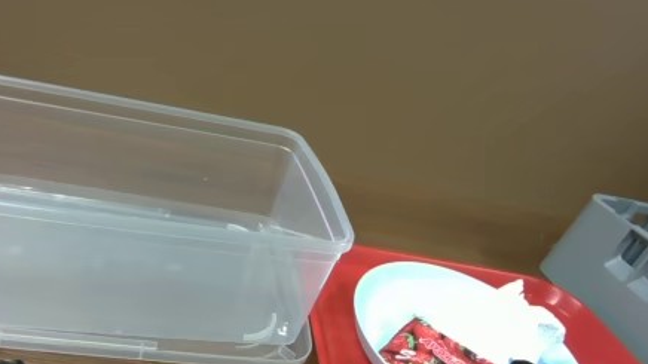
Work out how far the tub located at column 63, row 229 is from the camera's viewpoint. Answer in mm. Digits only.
237
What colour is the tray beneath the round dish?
The tray is red.
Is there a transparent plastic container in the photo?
Yes, there is.
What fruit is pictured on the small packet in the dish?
Strawberries
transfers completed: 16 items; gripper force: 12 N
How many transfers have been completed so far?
A total of 16 items have been transferred.
